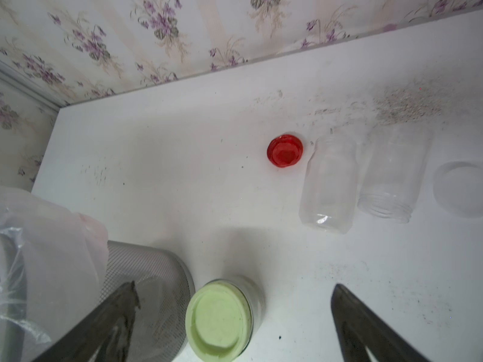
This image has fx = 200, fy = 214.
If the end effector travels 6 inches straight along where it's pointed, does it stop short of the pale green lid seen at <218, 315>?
Nope.

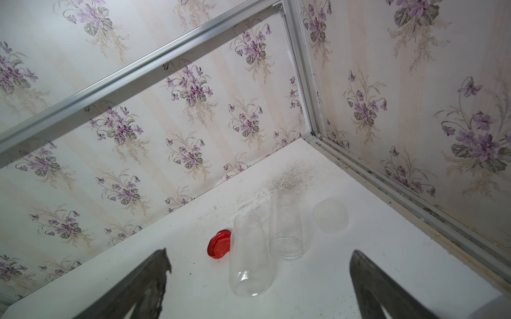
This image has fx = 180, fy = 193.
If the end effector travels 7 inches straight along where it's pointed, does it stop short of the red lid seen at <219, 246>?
Yep.

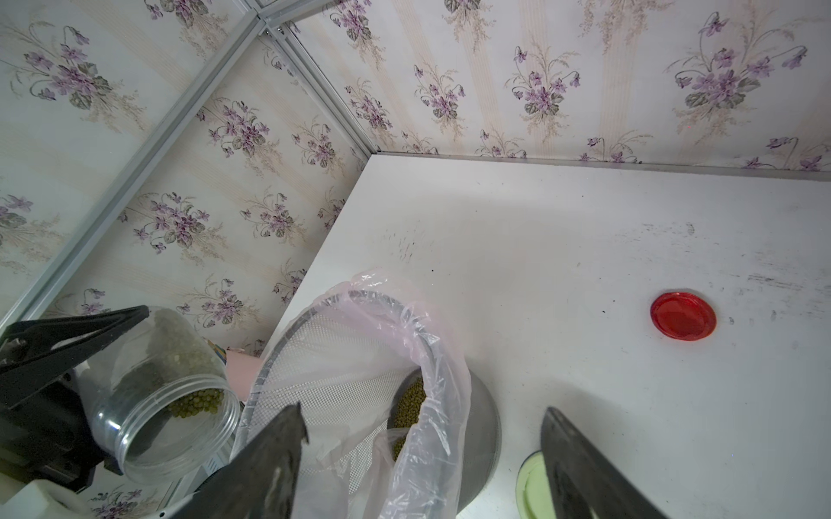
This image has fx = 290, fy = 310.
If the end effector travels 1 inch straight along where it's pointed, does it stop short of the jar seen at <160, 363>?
Yep.

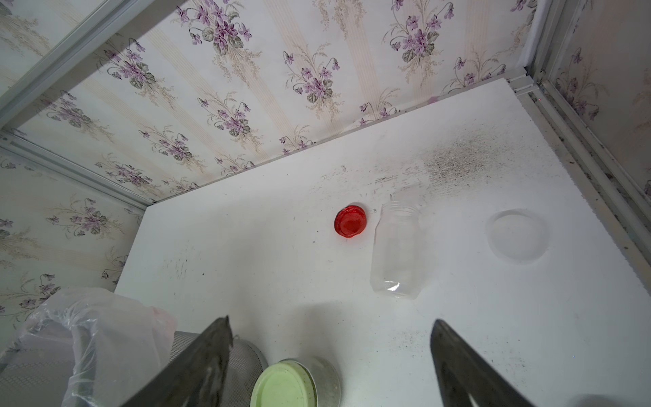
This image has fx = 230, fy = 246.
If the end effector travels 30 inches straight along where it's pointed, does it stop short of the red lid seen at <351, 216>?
Nope.

